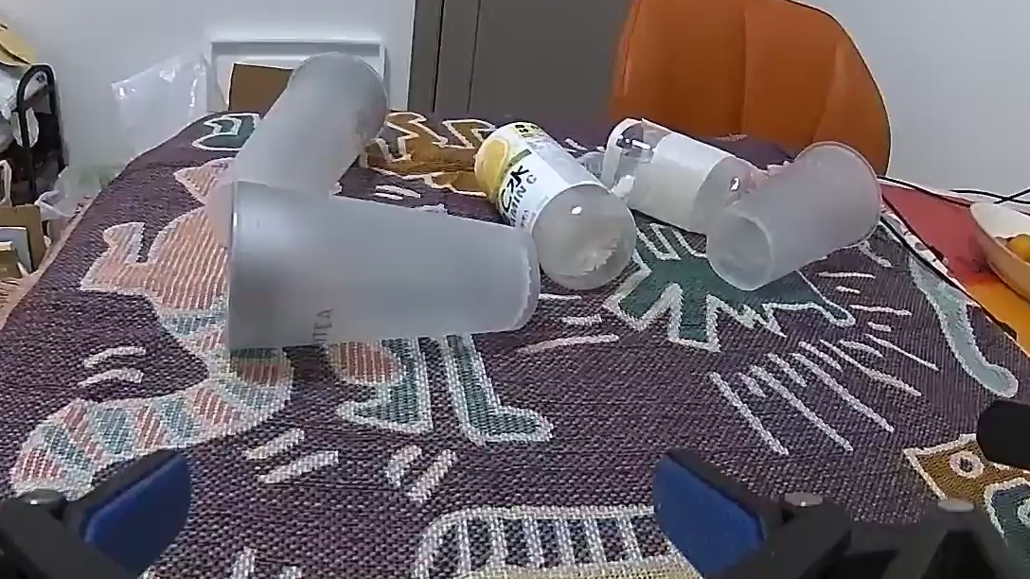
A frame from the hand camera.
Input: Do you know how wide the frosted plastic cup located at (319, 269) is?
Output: ~6.5 centimetres.
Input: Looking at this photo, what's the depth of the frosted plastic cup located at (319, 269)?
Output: ~30.6 centimetres.
